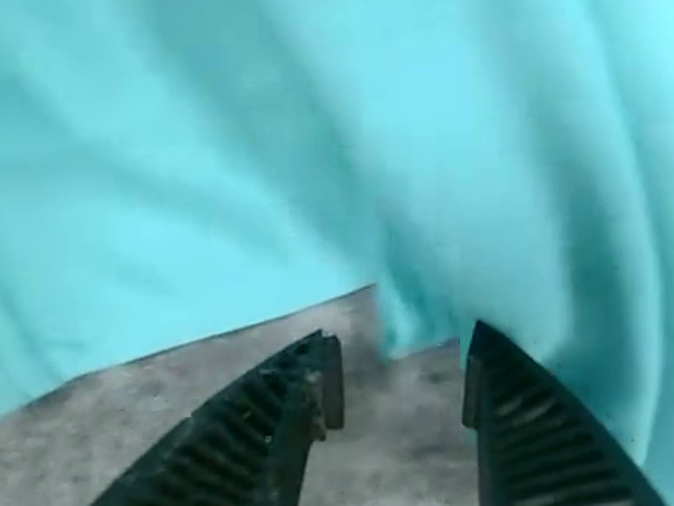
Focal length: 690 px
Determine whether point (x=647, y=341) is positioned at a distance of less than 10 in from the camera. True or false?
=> true
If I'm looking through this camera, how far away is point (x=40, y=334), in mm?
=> Roughly 132 mm from the viewpoint.
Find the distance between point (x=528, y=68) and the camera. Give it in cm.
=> Depth: 11.3 cm.
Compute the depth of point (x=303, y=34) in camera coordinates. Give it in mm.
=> I'd say 111 mm.
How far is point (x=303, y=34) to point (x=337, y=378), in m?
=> That's roughly 0.060 m.
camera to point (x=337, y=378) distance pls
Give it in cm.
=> It's about 12.8 cm away.
